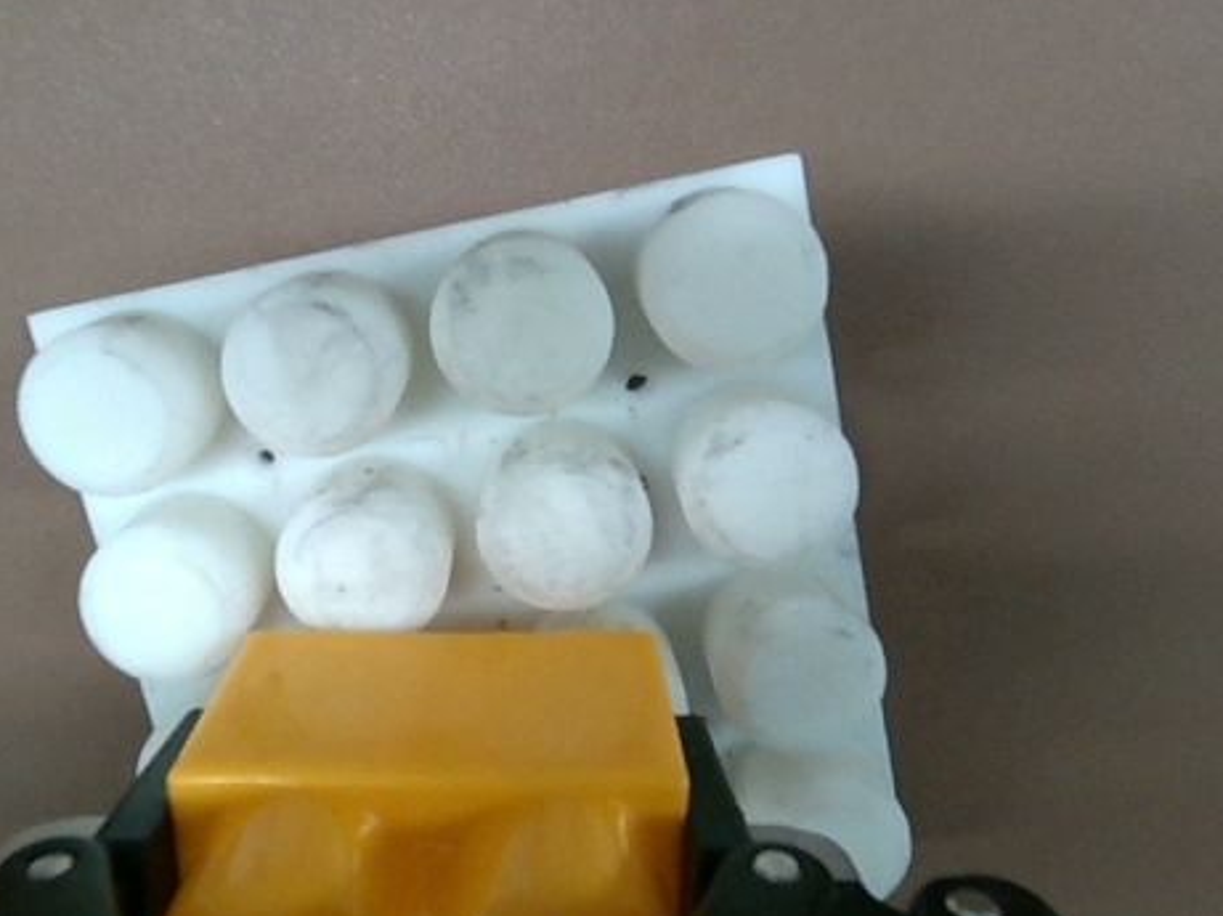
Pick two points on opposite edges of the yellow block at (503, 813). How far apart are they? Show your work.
Real size ~ 6.1 cm
Edge pixels: (173, 813), (683, 813)
Size in the image = 683 - 173 = 510 px
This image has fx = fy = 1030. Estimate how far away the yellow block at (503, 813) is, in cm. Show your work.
Distance from the camera = focal length * real size / size in the image = 1030 * 6.1 / 510 = 12.3 cm
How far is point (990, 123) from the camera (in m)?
0.166
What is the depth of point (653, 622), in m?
0.177
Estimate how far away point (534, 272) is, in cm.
15.0
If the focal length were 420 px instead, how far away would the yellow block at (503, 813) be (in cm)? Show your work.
Distance from the camera = focal length * real size / size in the image = 420 * 6.1 / 510 = 5.0 cm
